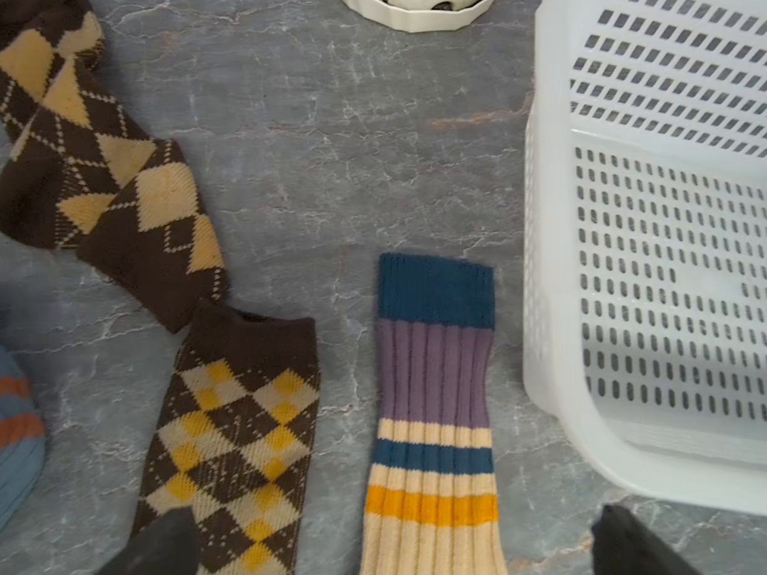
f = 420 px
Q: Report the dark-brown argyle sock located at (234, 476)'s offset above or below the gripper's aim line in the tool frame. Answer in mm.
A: Down by 84 mm.
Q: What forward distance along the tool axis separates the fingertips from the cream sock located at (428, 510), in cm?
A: 8.8 cm.
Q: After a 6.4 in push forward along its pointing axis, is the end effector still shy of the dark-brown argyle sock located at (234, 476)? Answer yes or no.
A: No.
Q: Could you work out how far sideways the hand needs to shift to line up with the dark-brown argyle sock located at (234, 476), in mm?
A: Left by 76 mm.
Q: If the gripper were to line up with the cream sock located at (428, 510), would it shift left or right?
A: Right.
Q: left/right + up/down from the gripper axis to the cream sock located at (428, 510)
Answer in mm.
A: Right by 23 mm, down by 108 mm.
